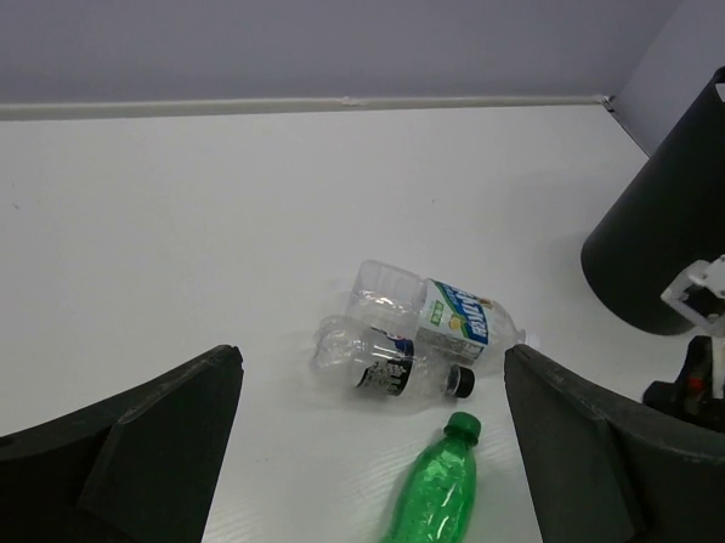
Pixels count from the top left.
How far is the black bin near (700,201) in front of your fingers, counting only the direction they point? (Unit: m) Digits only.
0.278
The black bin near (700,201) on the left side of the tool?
No
